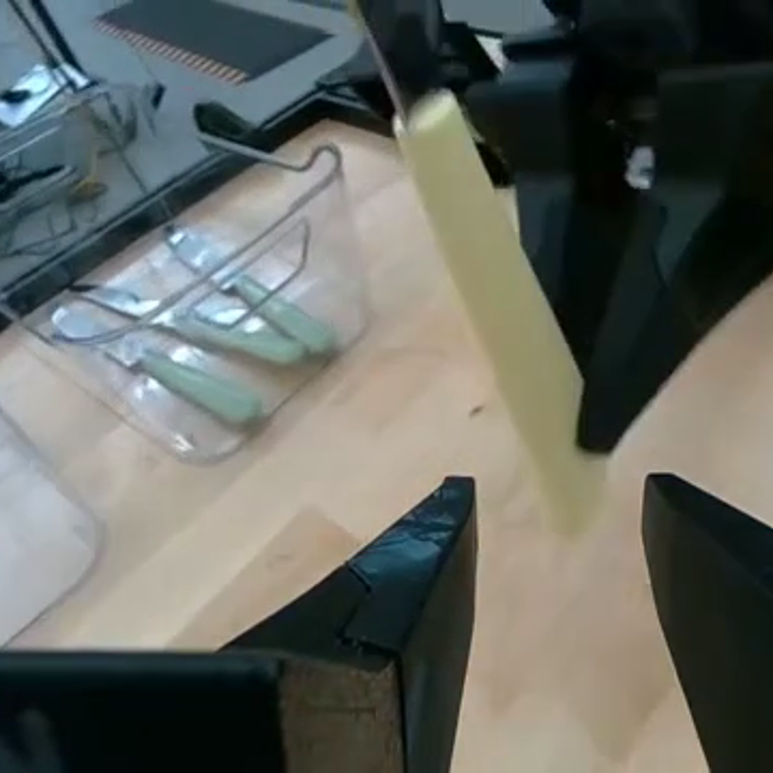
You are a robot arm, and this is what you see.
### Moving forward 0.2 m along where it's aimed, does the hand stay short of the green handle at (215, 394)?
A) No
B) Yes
B)

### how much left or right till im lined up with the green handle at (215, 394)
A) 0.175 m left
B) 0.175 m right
A)

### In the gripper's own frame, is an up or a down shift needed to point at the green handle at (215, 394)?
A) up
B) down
B)

